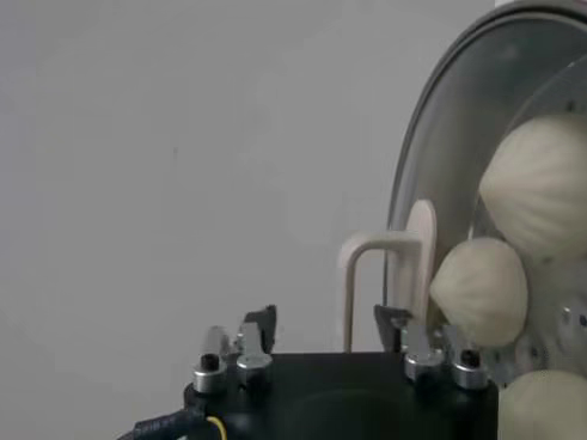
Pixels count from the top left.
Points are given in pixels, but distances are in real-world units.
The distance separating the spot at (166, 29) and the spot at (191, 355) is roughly 41.5 centimeters.
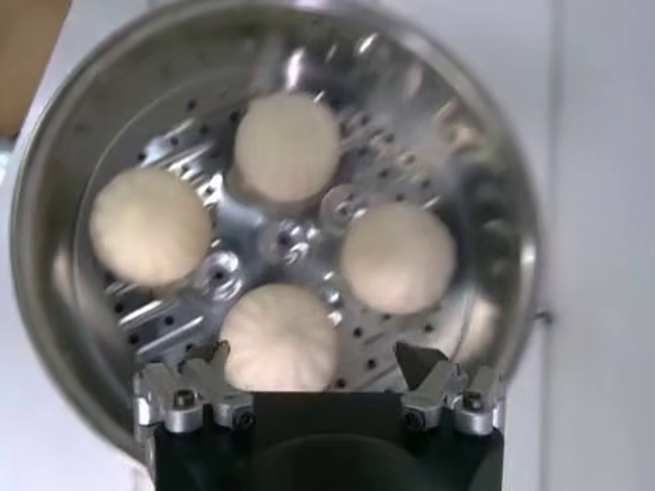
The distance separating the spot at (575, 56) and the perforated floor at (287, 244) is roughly 50.5 centimeters.
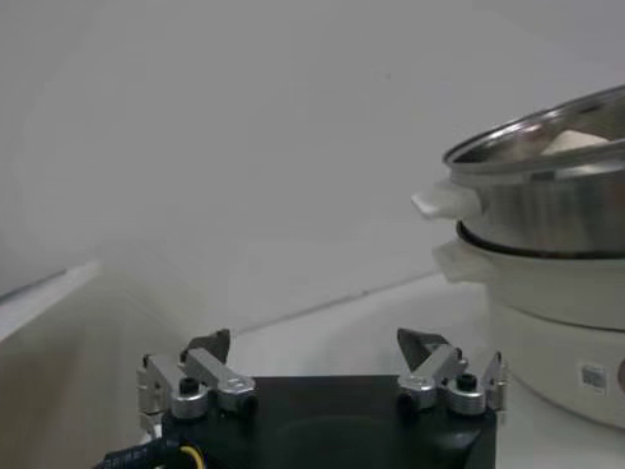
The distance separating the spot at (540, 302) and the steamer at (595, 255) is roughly 6.4 centimeters.
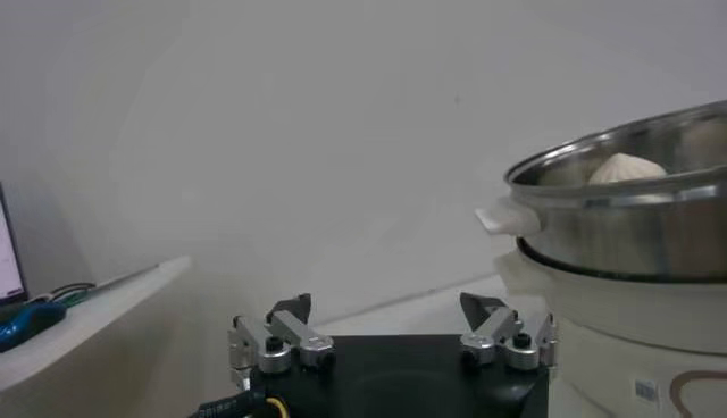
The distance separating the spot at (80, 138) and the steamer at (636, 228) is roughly 82.1 centimeters.
